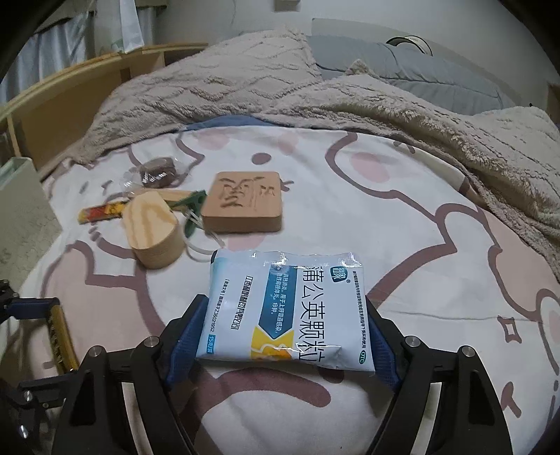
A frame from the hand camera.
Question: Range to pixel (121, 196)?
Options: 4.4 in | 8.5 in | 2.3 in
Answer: 8.5 in

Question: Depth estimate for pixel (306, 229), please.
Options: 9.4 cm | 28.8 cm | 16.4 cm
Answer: 16.4 cm

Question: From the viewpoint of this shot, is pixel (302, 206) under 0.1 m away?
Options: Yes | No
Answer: No

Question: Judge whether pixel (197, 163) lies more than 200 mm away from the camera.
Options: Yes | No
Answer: Yes

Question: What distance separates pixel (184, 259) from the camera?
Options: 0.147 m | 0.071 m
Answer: 0.147 m

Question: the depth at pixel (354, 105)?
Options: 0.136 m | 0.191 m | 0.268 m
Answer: 0.268 m

